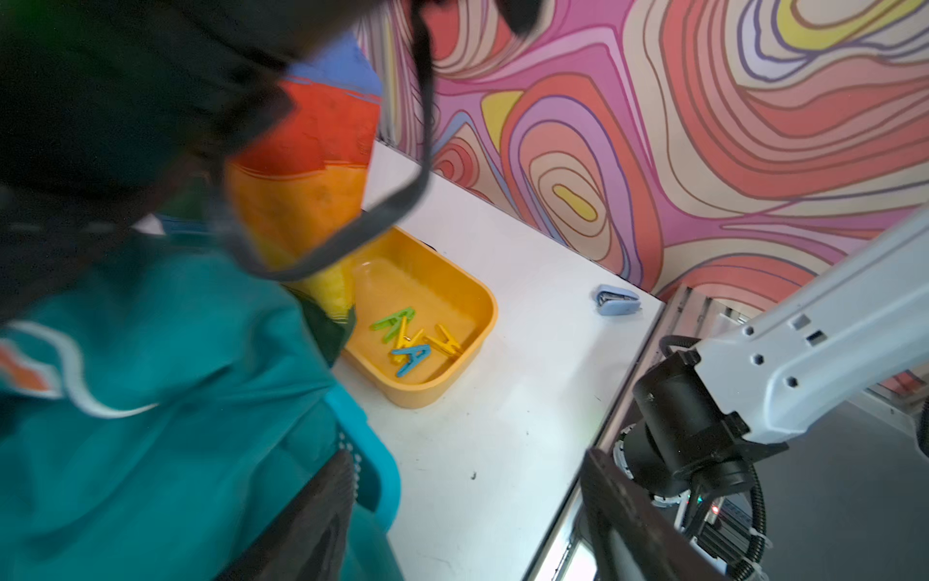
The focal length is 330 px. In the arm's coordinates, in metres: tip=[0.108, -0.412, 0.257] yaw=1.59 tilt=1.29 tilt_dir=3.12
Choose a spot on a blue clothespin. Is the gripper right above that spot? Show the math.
Blue clothespin: at (617, 301)
Spot straight below the gripper: below the picture
Error right in the picture ≈ 0.243 m
Error up in the picture ≈ 0.286 m
Picture right, in the arm's axes = (cos(yaw), sin(yaw)) = (cos(1.59), sin(1.59)) = (-0.019, 1.000)
Picture up, in the arm's axes = (-sin(yaw), cos(yaw)) = (-1.000, -0.019)
Move = error right × picture right + error up × picture up = 0.243 × (-0.019, 1.000) + 0.286 × (-1.000, -0.019) = (-0.291, 0.238) m
New position = tip + move = (0.108, -0.412) + (-0.291, 0.238) = (-0.183, -0.174) m
Length of the move = √((-0.291)² + 0.238²) = 0.376 m
Lined up (within 0.02 m)? 0.376 ≥ 0.02, so no
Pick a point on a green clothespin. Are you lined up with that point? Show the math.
Green clothespin: at (392, 321)
Spot straight below the gripper: below the picture
Error right in the picture ≈ -0.066 m
Error up in the picture ≈ 0.248 m
Picture right, in the arm's axes = (cos(yaw), sin(yaw)) = (cos(1.59), sin(1.59)) = (-0.019, 1.000)
Picture up, in the arm's axes = (-sin(yaw), cos(yaw)) = (-1.000, -0.019)
Move = error right × picture right + error up × picture up = -0.066 × (-0.019, 1.000) + 0.248 × (-1.000, -0.019) = (-0.247, -0.071) m
New position = tip + move = (0.108, -0.412) + (-0.247, -0.071) = (-0.139, -0.483) m
Length of the move = √((-0.247)² + (-0.071)²) = 0.257 m
Lined up (within 0.02 m)? 0.257 ≥ 0.02, so no
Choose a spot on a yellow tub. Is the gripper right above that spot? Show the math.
Yellow tub: at (404, 277)
Spot straight below the gripper: below the picture
Error right in the picture ≈ -0.061 m
Error up in the picture ≈ 0.328 m
Picture right, in the arm's axes = (cos(yaw), sin(yaw)) = (cos(1.59), sin(1.59)) = (-0.019, 1.000)
Picture up, in the arm's axes = (-sin(yaw), cos(yaw)) = (-1.000, -0.019)
Move = error right × picture right + error up × picture up = -0.061 × (-0.019, 1.000) + 0.328 × (-1.000, -0.019) = (-0.327, -0.067) m
New position = tip + move = (0.108, -0.412) + (-0.327, -0.067) = (-0.219, -0.479) m
Length of the move = √((-0.327)² + (-0.067)²) = 0.334 m
Lined up (within 0.02 m)? 0.334 ≥ 0.02, so no
